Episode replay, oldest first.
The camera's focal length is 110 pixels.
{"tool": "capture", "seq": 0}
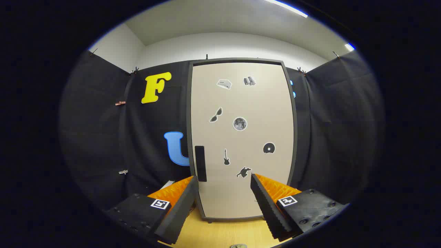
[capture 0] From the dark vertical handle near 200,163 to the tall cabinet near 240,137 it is 16.4 centimetres.
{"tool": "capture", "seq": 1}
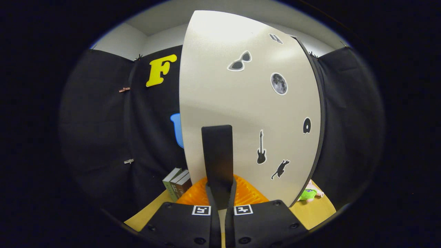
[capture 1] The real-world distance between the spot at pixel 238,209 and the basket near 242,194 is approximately 2.9 centimetres.
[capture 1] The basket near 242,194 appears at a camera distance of 9.1 centimetres.
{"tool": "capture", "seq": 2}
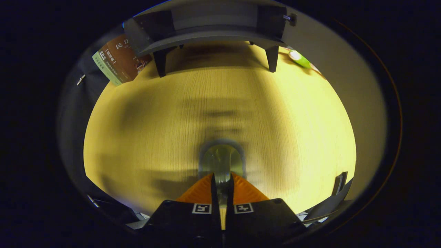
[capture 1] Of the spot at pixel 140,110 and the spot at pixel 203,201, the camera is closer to the spot at pixel 203,201.
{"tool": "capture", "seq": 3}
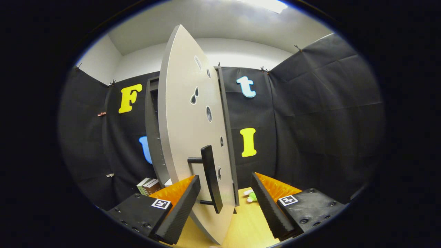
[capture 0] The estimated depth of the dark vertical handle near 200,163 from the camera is 35.1 centimetres.
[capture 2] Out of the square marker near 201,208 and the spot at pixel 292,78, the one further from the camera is the spot at pixel 292,78.
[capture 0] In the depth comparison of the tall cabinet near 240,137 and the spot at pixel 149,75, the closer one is the tall cabinet near 240,137.
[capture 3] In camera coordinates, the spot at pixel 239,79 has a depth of 107.4 centimetres.
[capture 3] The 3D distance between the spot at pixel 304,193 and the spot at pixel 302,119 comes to 98.5 centimetres.
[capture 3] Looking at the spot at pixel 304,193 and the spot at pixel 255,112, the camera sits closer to the spot at pixel 304,193.
